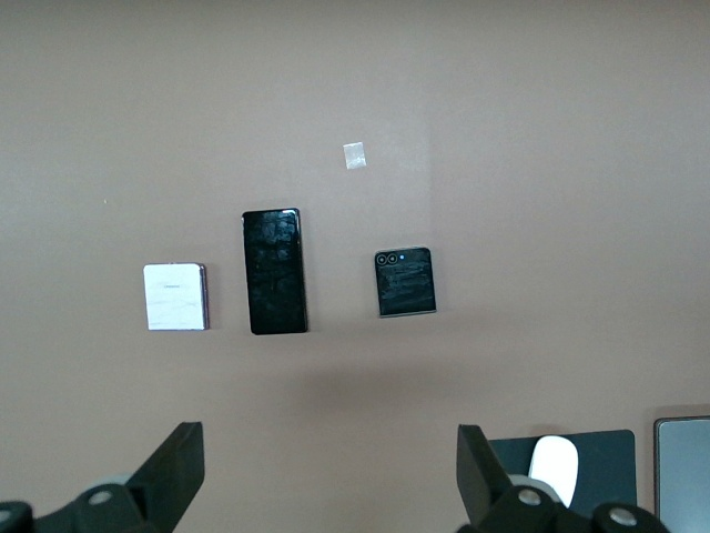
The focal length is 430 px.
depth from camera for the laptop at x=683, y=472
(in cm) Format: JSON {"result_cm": 54.9}
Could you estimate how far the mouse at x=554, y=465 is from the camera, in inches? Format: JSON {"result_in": 21.3}
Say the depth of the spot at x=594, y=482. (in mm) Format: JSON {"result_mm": 558}
